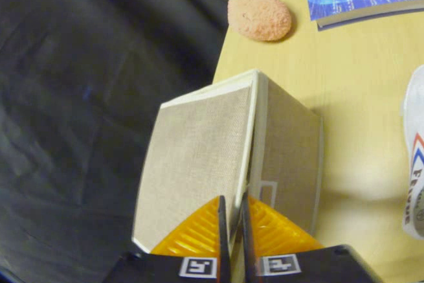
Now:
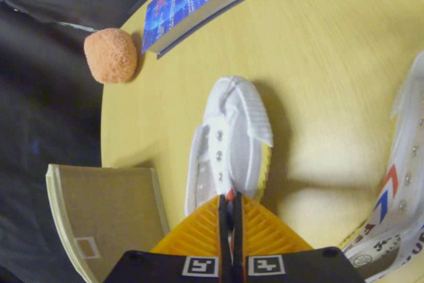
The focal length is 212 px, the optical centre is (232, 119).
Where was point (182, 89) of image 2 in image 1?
[355, 61]
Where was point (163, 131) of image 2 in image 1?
[324, 92]
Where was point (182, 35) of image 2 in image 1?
[357, 18]
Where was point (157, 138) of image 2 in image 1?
[316, 94]
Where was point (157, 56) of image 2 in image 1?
[319, 28]
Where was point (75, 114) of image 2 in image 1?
[181, 61]
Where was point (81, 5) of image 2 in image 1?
out of view
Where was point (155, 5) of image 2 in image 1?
out of view
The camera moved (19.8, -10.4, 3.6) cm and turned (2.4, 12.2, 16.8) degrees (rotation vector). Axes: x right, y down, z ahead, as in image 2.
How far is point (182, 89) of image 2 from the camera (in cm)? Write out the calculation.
Same point in image 1: (355, 61)
Lens distortion: too large to triangulate
Estimated depth: about 34.9 cm
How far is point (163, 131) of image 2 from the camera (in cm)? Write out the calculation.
Same point in image 1: (324, 92)
Lens distortion: too large to triangulate
Estimated depth: about 37.5 cm
